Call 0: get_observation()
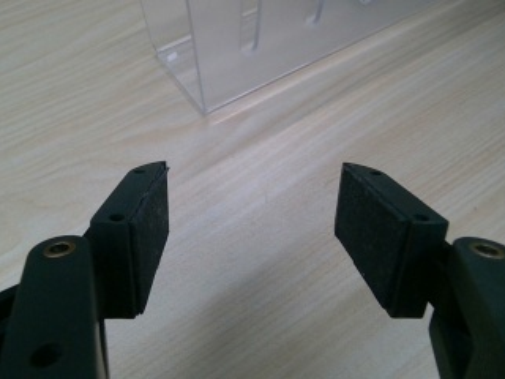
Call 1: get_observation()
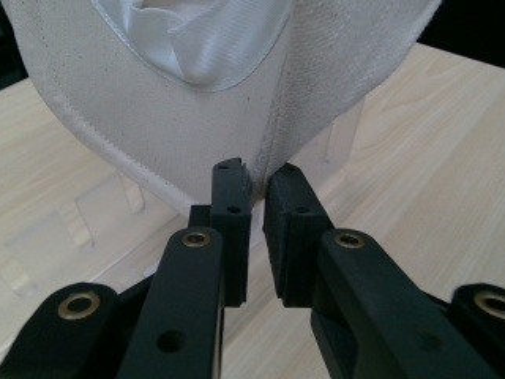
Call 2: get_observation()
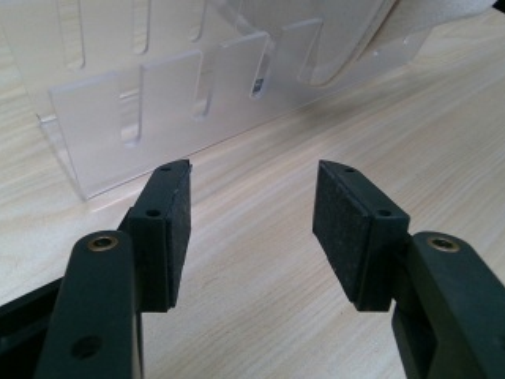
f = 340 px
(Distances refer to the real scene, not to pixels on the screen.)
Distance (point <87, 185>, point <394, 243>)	13.9 centimeters
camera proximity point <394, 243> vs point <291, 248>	point <394, 243>
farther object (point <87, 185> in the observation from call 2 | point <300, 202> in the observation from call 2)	point <300, 202> in the observation from call 2
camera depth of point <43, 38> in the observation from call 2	16.1 centimeters
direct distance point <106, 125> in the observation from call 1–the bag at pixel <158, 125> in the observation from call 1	2.4 centimeters
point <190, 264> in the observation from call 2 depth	16.2 centimeters
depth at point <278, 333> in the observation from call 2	15.1 centimeters
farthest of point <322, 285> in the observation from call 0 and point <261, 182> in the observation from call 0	point <261, 182> in the observation from call 0
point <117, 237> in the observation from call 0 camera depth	7.2 centimeters
